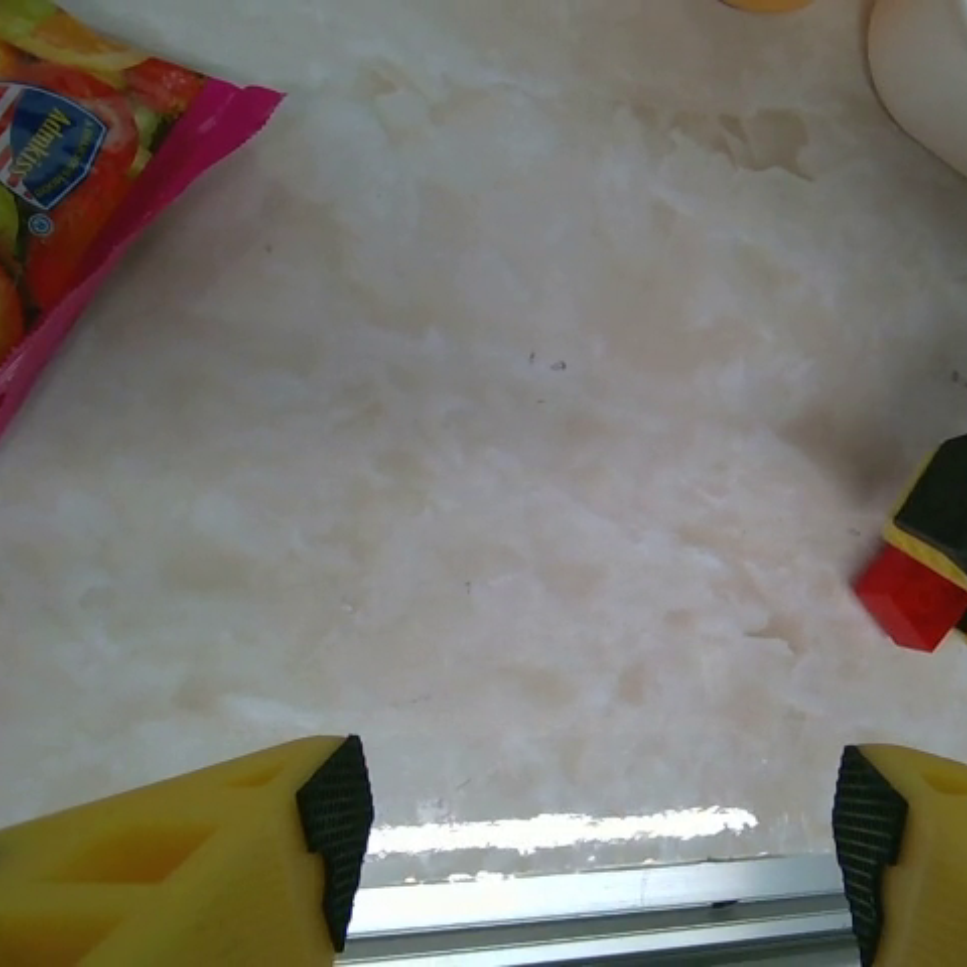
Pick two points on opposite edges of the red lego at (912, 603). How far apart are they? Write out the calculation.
Physical span ~ 3.9 cm
Edges: (865, 567), (950, 632)
Span in the image = sqrt((950 - 865)**2 + (632 - 567)**2) = 107 px
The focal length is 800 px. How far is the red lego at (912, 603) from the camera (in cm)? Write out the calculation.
Distance = focal length * physical span / span in the image = 800 * 3.9 / 107 = 29.2 cm
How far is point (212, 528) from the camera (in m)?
0.238
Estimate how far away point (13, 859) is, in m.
0.063
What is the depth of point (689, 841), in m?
0.288
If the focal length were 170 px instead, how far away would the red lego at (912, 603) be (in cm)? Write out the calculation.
Distance = focal length * physical span / span in the image = 170 * 3.9 / 107 = 6.2 cm
